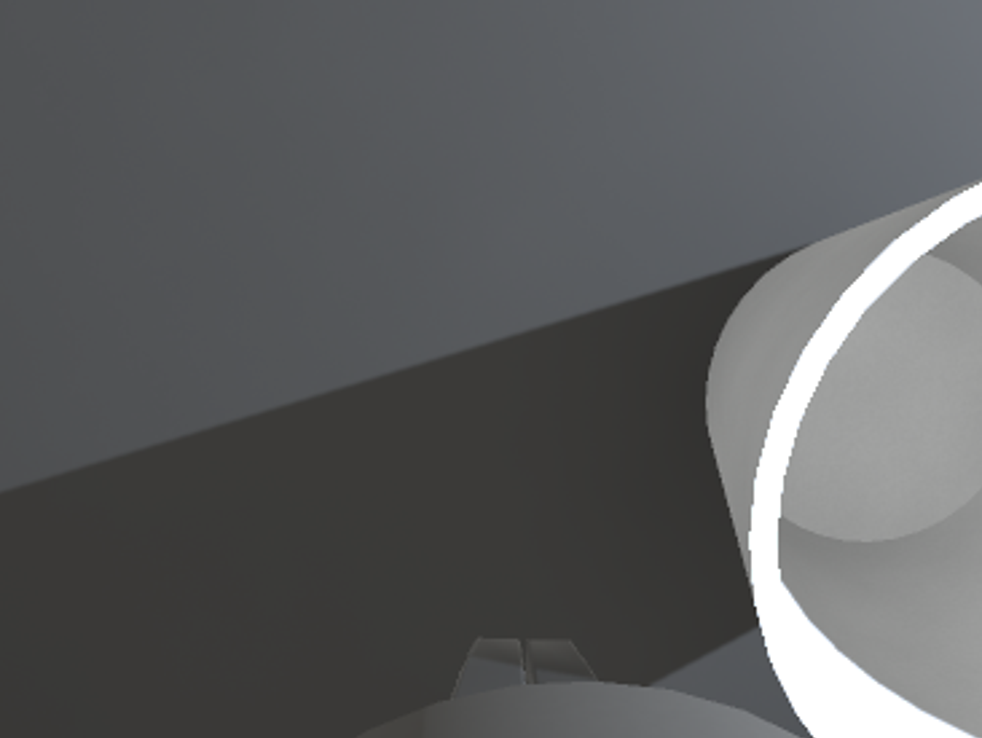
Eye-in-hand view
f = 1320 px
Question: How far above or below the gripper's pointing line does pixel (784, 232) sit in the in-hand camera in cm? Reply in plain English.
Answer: To bring the jaws onto pixel (784, 232) vertically in the wrist view, the gripper should travel 5.0 cm up.

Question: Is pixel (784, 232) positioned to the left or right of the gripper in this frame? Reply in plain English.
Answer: To grasp pixel (784, 232), the jaws have to slide right.

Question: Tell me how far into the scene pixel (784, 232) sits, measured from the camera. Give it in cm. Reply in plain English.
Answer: The range from the camera to pixel (784, 232) is 23.3 cm.

